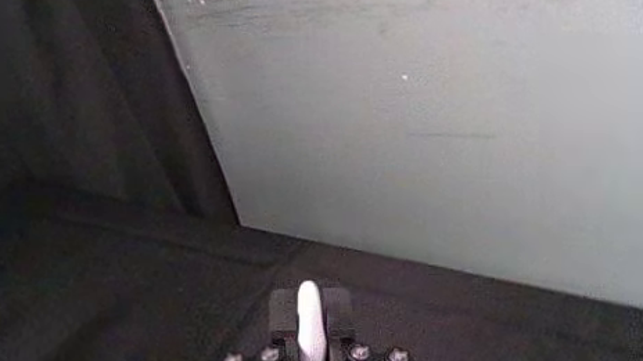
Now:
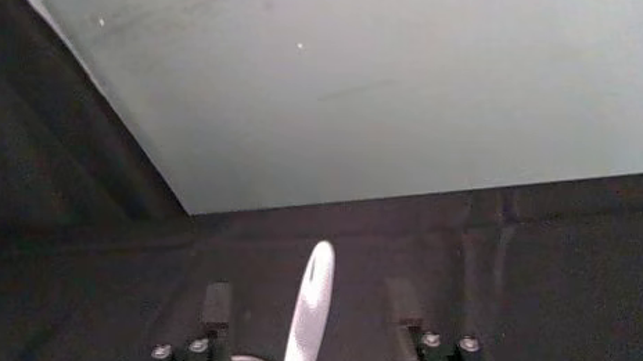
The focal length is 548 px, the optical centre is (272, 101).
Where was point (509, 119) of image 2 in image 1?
[608, 207]
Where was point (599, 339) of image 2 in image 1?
out of view
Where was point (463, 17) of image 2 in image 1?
[593, 93]
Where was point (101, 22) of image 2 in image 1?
[202, 2]
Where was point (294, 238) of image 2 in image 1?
[388, 295]
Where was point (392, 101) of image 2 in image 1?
[486, 157]
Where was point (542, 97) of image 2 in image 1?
out of view
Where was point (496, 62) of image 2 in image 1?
[614, 148]
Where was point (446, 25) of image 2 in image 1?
[571, 97]
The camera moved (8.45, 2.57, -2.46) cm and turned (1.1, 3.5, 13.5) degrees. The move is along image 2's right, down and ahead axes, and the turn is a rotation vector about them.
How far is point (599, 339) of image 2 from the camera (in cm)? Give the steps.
Same point in image 1: out of view, so can't triangulate
Depth by eye ≈ 29.4 cm
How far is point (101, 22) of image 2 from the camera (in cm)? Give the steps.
Same point in image 1: (202, 2)
Lens distortion: small
With the camera's turn undone = (202, 2) rotated by (-1.1, -3.5, -13.5) degrees = (148, 35)
Shift in x = 148 - 101 = 47 px
Pixels from centre = 148 - 272 = -124 px
Depth = (focal length × move right - pixels from centre × move ahead) / shift = (548 × 8.45 - (-124) × (-2.46)) / 47 = (4630.6 - 305.04) / 47 = 4325.56 / 47 = 92.0 cm
